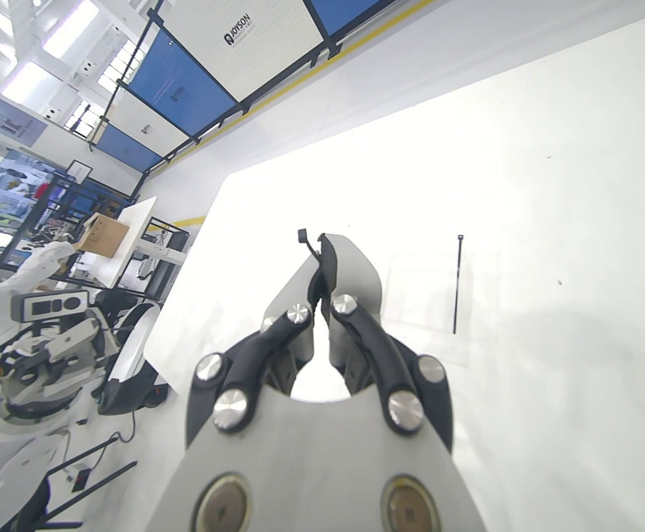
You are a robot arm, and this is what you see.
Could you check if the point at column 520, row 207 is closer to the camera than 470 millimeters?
yep
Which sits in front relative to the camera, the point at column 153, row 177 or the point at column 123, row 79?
the point at column 123, row 79
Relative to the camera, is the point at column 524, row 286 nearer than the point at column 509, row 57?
yep
